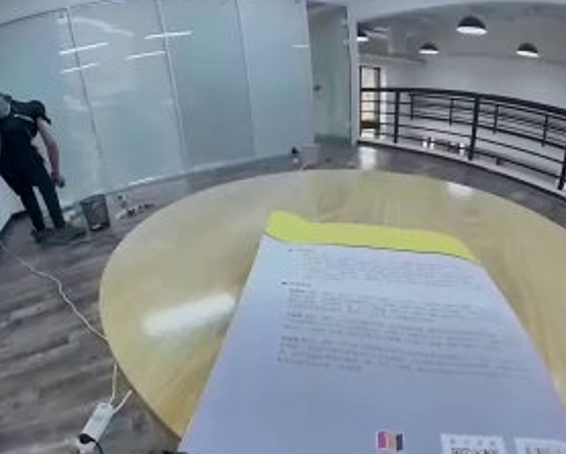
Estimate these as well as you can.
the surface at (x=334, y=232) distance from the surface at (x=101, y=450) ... 917mm
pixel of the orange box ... orange box not visible
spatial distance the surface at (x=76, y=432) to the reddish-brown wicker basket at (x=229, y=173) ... can't see any reddish-brown wicker basket
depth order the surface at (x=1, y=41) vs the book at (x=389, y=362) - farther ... the surface at (x=1, y=41)
